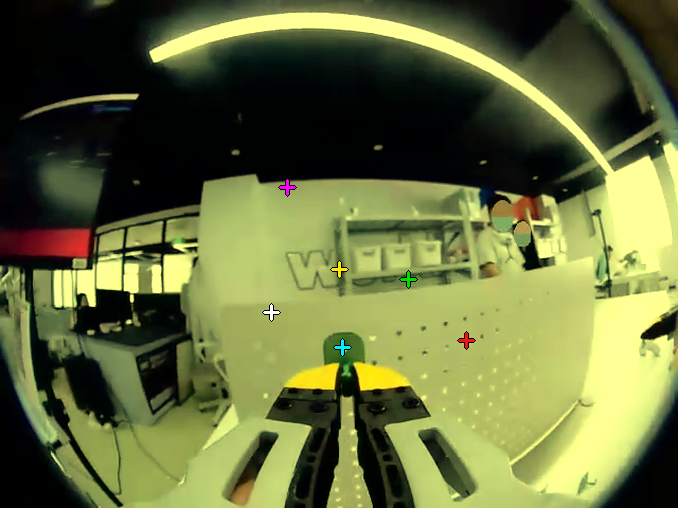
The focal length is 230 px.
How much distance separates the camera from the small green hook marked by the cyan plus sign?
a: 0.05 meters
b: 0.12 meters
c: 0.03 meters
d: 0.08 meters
b: 0.12 meters
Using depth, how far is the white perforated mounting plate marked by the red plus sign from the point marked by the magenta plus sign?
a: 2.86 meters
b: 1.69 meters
a: 2.86 meters
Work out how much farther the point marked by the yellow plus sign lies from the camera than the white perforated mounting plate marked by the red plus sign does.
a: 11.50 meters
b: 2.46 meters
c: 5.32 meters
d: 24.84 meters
b: 2.46 meters
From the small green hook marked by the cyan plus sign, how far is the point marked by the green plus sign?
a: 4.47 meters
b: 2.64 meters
b: 2.64 meters
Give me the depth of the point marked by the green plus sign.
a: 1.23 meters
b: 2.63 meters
b: 2.63 meters
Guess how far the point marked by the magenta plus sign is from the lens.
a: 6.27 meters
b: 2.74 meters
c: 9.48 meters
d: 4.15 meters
b: 2.74 meters
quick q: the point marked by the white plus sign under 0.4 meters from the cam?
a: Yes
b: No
a: Yes
